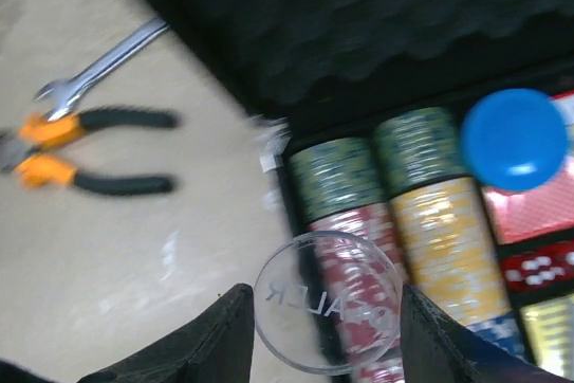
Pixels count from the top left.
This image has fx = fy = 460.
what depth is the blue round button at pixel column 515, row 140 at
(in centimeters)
About 21.9 centimeters.
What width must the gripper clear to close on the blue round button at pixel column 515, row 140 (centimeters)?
About 5.1 centimeters.
